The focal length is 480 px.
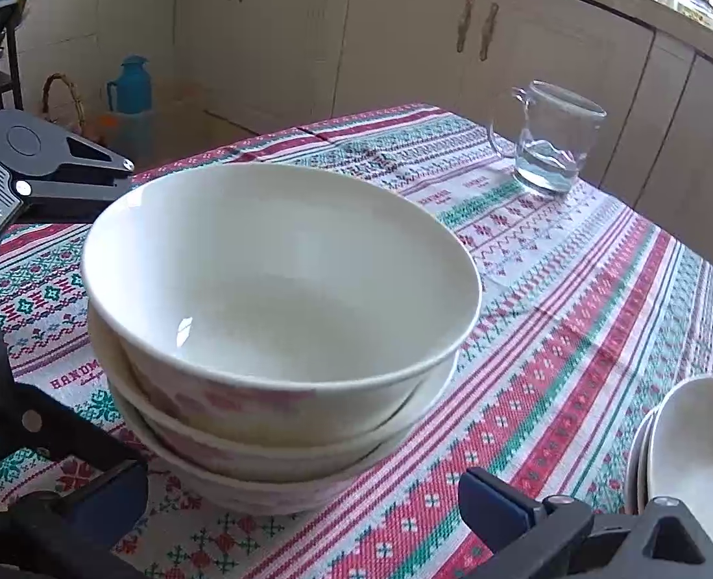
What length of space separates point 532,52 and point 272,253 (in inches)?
38.18

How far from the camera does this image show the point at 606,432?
0.22m

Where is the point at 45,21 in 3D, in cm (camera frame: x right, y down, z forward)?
(-98.8, -95.3, 118.8)

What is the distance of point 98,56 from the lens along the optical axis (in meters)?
1.41

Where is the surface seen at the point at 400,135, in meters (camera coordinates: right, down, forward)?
(0.048, -0.160, 0.484)

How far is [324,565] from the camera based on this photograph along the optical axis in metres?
0.15

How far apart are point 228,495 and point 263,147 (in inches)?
13.57

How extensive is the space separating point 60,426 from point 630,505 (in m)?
0.20

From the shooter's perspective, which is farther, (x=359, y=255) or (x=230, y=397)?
(x=359, y=255)

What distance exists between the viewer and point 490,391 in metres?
0.23

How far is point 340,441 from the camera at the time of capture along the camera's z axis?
110mm

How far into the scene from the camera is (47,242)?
26.6cm

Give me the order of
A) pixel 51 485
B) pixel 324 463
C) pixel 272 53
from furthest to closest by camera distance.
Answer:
pixel 272 53
pixel 51 485
pixel 324 463

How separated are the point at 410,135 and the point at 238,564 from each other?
44.1 cm

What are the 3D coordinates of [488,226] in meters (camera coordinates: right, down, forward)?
(0.104, -0.051, 0.368)

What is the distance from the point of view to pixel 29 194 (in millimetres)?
154

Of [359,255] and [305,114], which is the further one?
[305,114]

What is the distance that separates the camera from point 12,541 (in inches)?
2.61

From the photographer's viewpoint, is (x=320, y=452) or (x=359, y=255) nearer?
(x=320, y=452)

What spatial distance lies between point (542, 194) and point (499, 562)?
16.97 inches

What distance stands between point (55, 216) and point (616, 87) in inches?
38.95

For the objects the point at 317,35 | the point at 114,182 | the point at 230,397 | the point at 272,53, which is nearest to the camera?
the point at 230,397

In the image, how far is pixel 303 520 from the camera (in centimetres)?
16.0
